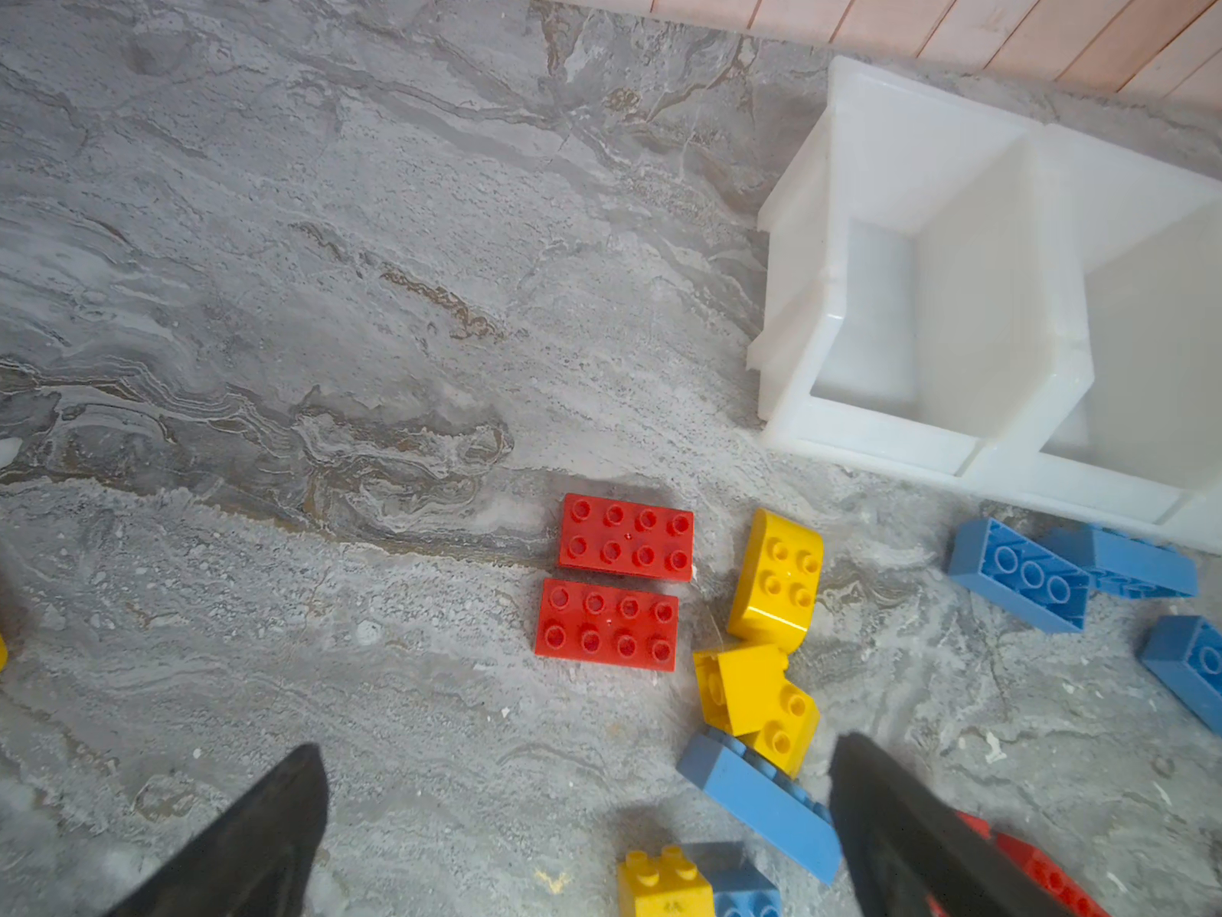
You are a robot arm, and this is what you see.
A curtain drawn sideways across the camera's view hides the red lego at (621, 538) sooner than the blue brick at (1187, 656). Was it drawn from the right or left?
Left

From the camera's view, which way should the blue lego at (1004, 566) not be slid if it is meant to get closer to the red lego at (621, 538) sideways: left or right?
Right

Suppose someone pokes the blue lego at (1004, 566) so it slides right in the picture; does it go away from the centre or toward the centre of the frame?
Away from the centre

